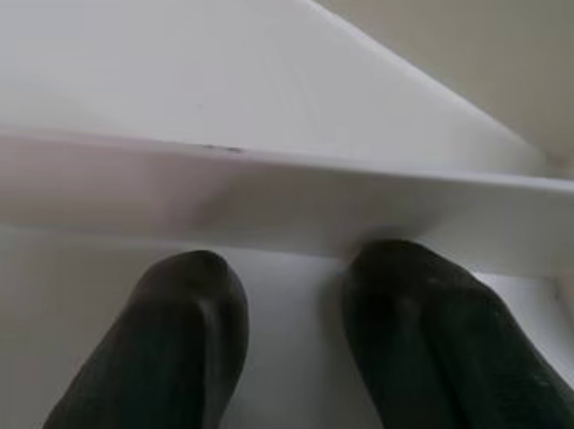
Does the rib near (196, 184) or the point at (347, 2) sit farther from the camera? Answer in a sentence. Of the rib near (196, 184) and the point at (347, 2), the one farther from the camera is the point at (347, 2).
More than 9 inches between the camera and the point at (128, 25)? No.
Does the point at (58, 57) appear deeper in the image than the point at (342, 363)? Yes.
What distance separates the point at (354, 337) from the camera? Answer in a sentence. Looking through the camera, the point at (354, 337) is about 3.6 inches away.
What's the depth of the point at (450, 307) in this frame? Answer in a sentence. The point at (450, 307) has a depth from the camera of 2.9 inches.
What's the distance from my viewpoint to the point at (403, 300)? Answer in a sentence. Relative to the camera, the point at (403, 300) sits at a depth of 3.1 inches.
